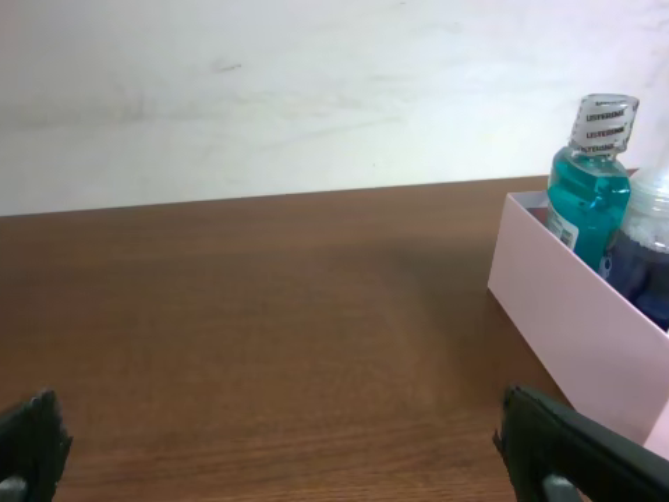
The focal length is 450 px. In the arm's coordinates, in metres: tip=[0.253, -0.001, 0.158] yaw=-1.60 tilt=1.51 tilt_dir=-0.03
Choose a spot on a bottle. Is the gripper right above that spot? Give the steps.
Bottle: at (587, 190)
Going straight down, the gripper lands: below the image
Gap right in the image ~ 0.195 m
Gap up in the image ~ 0.212 m
Image right, in the arm's axes = (cos(yaw), sin(yaw)) = (cos(-1.60), sin(-1.60)) = (-0.029, -1.000)
Image up, in the arm's axes = (-sin(yaw), cos(yaw)) = (1.000, -0.029)
Move = gap right * image right + gap up * image up = 0.195 * (-0.029, -1.000) + 0.212 * (1.000, -0.029) = (0.206, -0.201) m
New position = tip + move = (0.253, -0.001) + (0.206, -0.201) = (0.459, -0.202) m
Distance to move = sqrt(0.206**2 + (-0.201)**2) = 0.288 m
Lined up (within 0.02 m)? 0.288 >= 0.02, so no
